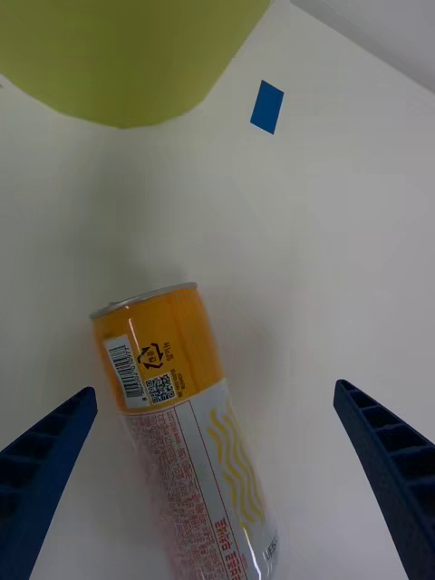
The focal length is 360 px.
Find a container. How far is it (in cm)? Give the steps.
Location: (181, 417)
Opposite edges: (140, 457), (238, 427)
Apparent size = sqrt((238 - 140)^2 + (457 - 427)^2) = 102 px
Real size: about 4.4 cm
Depth = focal length * real size / apparent size = 360 * 4.4 / 102 = 15.5 cm
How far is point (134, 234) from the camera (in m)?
0.200
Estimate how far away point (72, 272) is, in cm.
18.5
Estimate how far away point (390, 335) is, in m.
0.260
